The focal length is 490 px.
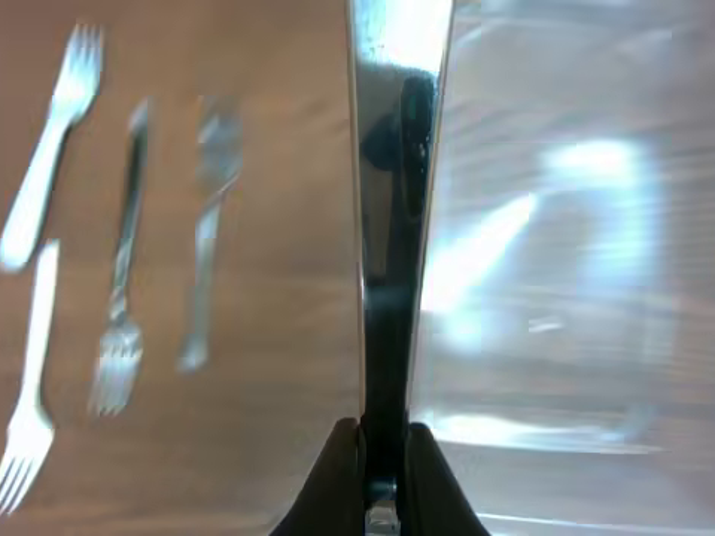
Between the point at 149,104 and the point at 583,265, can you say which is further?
the point at 149,104

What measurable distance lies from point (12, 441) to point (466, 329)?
1.027 ft

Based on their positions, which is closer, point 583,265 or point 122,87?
point 583,265

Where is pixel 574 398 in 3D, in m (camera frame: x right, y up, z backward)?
(0.145, -0.087, -0.312)

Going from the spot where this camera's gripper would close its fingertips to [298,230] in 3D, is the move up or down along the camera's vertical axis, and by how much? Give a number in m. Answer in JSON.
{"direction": "up", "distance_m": 0.059}

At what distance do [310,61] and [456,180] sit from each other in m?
0.126

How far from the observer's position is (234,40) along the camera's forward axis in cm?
33.0

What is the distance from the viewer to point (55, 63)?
0.338 meters

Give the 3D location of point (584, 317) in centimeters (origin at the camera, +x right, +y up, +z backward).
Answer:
(15.2, -3.3, -31.3)

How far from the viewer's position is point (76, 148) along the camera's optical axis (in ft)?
1.102

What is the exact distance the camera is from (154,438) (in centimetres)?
33.0

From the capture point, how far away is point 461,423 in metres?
0.317

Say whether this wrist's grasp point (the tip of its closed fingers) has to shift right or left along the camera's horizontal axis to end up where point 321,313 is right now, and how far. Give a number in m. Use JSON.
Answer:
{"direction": "left", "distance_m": 0.029}

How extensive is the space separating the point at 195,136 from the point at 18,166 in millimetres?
122

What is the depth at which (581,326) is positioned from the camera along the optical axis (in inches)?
12.32

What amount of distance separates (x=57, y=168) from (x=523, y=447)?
363mm

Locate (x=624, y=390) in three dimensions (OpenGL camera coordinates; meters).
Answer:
(0.179, -0.082, -0.310)

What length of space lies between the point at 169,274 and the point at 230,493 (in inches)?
5.97

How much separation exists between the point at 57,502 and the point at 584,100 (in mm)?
444

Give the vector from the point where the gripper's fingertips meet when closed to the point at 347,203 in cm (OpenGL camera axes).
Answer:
(-1.1, 7.7, -22.9)

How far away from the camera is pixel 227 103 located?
1.082ft

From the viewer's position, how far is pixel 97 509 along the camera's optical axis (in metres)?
0.332

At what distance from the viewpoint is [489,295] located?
317 mm

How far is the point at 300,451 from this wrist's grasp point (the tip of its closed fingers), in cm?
24.9
